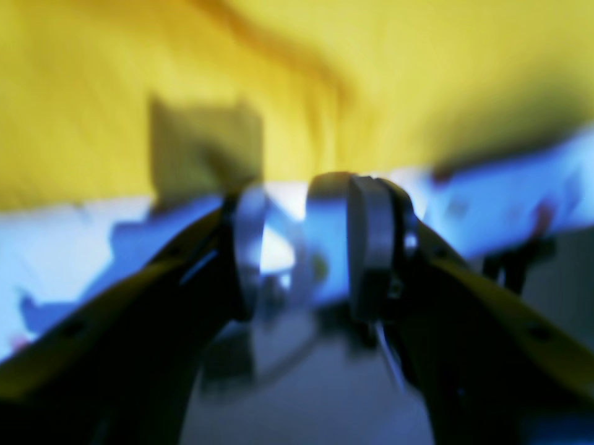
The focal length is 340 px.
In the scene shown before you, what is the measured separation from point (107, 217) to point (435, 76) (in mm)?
141

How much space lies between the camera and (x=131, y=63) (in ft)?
0.413

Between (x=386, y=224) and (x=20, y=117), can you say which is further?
(x=20, y=117)

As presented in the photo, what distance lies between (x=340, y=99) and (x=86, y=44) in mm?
94

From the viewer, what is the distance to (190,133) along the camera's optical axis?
13.3cm

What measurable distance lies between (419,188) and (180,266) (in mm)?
103

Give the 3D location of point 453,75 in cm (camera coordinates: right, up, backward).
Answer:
(6.4, 6.0, -13.4)

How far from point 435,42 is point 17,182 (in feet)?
0.555

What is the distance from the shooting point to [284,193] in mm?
136

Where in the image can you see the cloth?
(408,75)

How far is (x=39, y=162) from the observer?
5.16 inches

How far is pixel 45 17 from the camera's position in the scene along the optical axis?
120 mm

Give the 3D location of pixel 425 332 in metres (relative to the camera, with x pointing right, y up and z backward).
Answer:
(0.033, -0.028, -0.084)

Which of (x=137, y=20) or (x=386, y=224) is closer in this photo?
(x=386, y=224)

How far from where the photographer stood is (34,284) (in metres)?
0.136

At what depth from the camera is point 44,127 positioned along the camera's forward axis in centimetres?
12.9

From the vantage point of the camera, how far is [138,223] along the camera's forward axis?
0.134 metres
